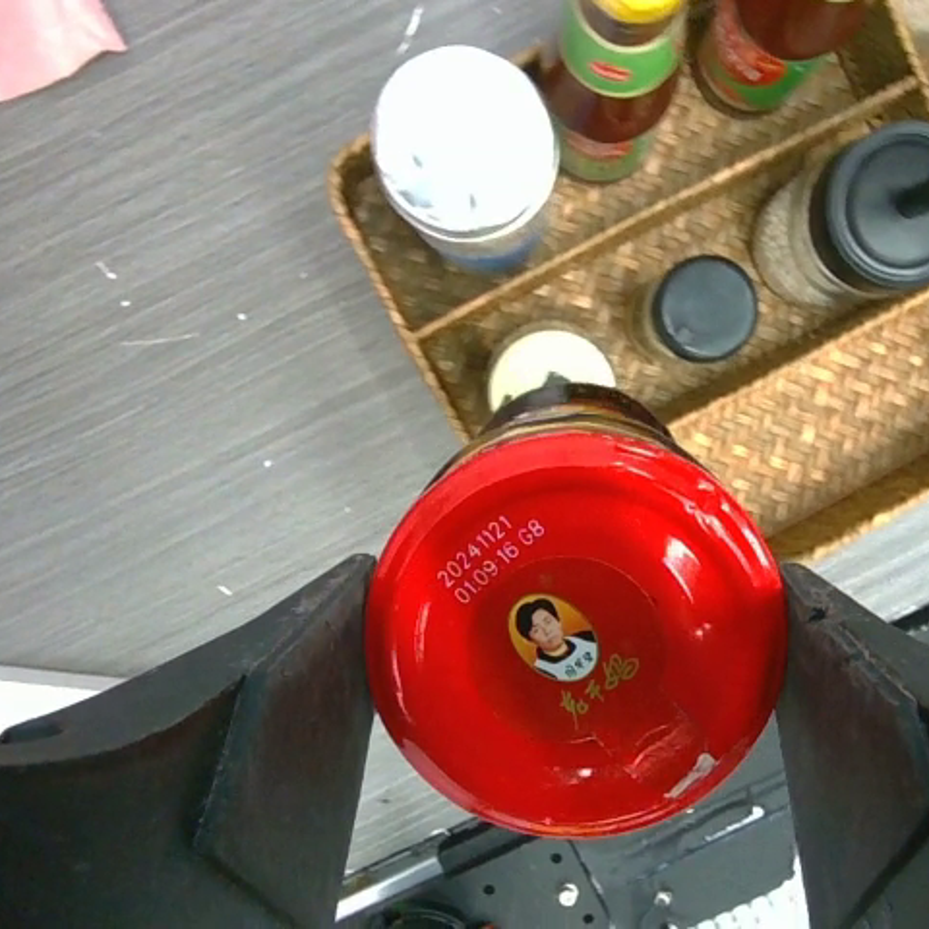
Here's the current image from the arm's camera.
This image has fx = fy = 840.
Operator: Quick check: how far is the red-lidded jar located at (x=577, y=608) from the white-lidded jar located at (x=463, y=140), in millimeters?
Robot: 187
Operator: Give your best guess for how wide the red-lidded jar located at (x=577, y=608) is. In millimeters, please.
Robot: 64
Operator: Work out how far the tray located at (x=868, y=401) is from the camera's viewpoint. In millimeters, please.
Robot: 434
